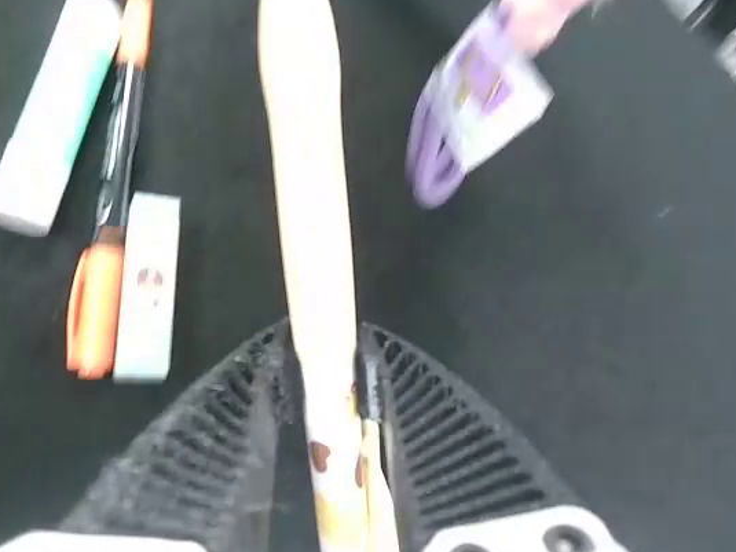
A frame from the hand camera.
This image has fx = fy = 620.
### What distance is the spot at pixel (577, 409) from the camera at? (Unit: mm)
275mm.

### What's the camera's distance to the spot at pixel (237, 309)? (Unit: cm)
23.9cm.

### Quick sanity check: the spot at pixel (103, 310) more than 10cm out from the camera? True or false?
True.

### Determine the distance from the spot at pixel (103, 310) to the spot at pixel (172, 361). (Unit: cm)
3.1cm.

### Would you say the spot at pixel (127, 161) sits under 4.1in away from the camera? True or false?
False.

